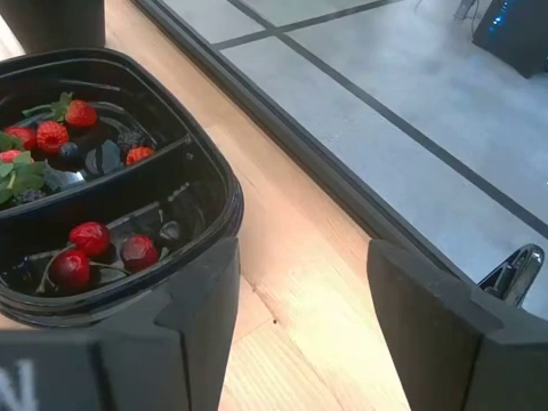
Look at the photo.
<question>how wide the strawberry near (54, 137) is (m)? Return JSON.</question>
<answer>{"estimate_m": 0.023}</answer>
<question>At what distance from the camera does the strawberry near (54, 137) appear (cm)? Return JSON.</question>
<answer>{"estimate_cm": 29.1}</answer>
